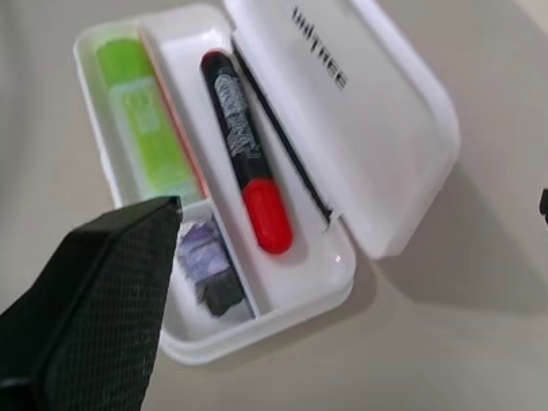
Q1. Let me check the distance from pixel 176,60 to pixel 246,342. Answer in m. Round it.
A1. 0.18 m

Q2. What's the length of the vector from pixel 215,92 to pixel 96,26? Answer in m. Round it.
A2. 0.10 m

Q3. What depth does the camera see pixel 225,198 at? Answer in m. Round it.
A3. 0.26 m

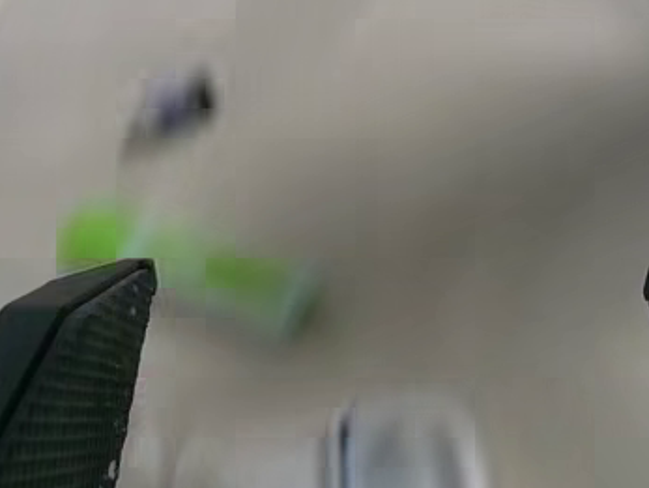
Q4. Let me check the distance from pixel 191,107 to pixel 90,479. Answer in m. Round it.
A4. 0.35 m

Q5. What's the length of the vector from pixel 120,279 to pixel 466,485? Answer in m. Round it.
A5. 0.15 m

Q6. What depth does the camera see pixel 466,485 at? Answer in m. Round it.
A6. 0.22 m

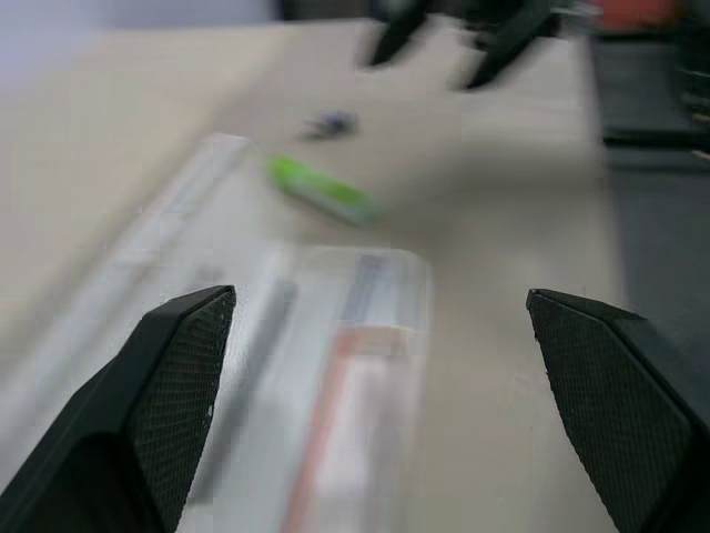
Q7. Let me check the distance from pixel 584,442 to pixel 317,305. Answer in m. Round it.
A7. 0.21 m

Q8. What's the length of the vector from pixel 384,402 to pixel 345,483? Answer in m. Round it.
A8. 0.04 m

Q9. What depth does the camera see pixel 393,42 at? Answer in m. Round it.
A9. 0.30 m

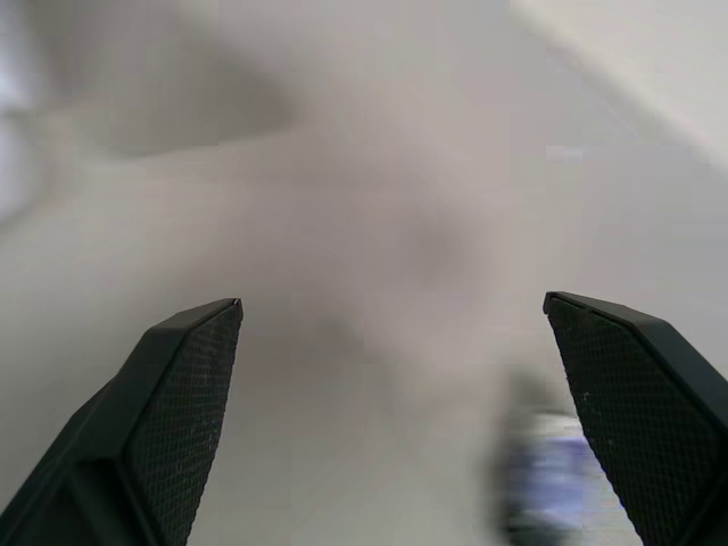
Q10. Let me check the distance from pixel 193,506 to pixel 654,491. Answer in m. Round it.
A10. 0.07 m

Q11. What's the length of the vector from pixel 709,446 to pixel 681,503? Answer in m. Round it.
A11. 0.01 m

Q12. What depth does the camera see pixel 681,503 at? Answer in m. Round it.
A12. 0.06 m

